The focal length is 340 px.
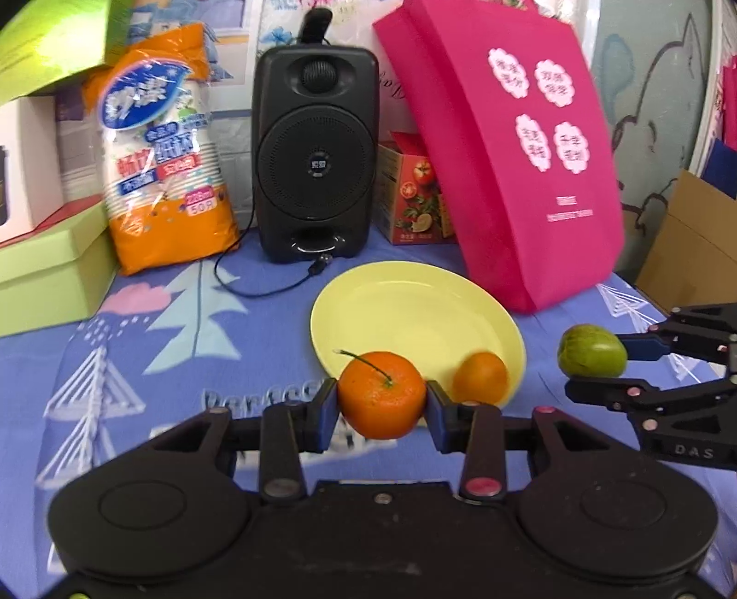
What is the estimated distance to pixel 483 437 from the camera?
0.259 ft

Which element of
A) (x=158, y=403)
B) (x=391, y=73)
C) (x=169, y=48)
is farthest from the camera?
(x=391, y=73)

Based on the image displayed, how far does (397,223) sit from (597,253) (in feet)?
0.961

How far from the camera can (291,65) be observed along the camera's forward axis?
10.44 inches

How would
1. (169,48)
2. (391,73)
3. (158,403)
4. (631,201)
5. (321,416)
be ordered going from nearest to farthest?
(321,416) → (158,403) → (169,48) → (391,73) → (631,201)

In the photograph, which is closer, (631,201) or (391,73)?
(391,73)

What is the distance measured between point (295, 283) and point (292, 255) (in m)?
0.040

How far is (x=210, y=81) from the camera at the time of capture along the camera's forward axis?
1.068 feet

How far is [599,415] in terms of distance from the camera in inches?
10.25

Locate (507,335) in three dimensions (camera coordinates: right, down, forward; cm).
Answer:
(12.1, 3.1, 31.3)

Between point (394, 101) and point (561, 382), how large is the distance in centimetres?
42.8

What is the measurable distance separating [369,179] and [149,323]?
0.903 feet

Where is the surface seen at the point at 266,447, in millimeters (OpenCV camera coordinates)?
(-27, 34, 73)

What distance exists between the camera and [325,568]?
4.1 cm

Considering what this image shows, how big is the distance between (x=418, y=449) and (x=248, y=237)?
339 millimetres

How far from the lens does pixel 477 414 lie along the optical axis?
93 mm

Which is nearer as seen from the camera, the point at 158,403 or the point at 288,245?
the point at 158,403

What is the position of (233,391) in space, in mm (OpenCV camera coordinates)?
(-114, 68, 239)

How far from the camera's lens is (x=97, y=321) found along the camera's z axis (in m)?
0.261

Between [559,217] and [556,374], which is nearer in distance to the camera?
[556,374]

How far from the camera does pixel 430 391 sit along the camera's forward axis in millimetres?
125

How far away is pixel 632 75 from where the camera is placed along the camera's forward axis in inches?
20.81

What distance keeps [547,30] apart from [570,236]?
311mm
